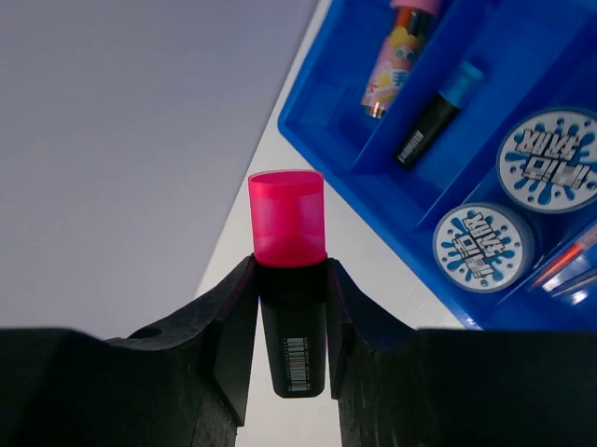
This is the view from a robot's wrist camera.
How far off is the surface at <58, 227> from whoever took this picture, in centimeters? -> The depth is 43.2 cm.
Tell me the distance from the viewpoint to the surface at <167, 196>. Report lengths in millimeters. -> Maybe 498 mm.
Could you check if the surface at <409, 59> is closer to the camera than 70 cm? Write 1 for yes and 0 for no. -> 1
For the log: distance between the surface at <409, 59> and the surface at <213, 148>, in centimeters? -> About 28.0 cm apart.
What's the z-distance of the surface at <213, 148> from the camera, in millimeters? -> Approximately 489 mm.
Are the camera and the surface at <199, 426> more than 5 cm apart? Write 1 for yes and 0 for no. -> 1
